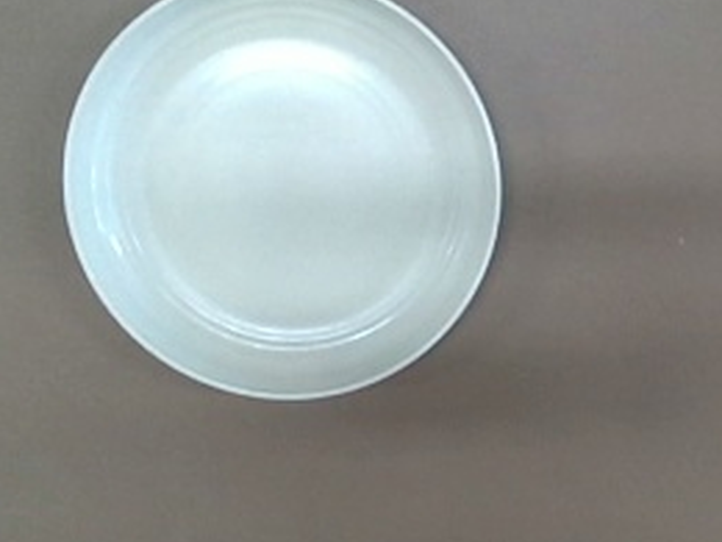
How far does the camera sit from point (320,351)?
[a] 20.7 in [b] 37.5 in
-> [a] 20.7 in
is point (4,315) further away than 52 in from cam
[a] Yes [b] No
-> [b] No
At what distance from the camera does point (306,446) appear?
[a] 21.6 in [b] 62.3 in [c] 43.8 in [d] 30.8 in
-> [a] 21.6 in
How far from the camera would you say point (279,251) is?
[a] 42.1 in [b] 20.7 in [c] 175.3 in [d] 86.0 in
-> [b] 20.7 in
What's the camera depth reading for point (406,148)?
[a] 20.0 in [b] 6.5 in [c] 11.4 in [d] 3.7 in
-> [a] 20.0 in
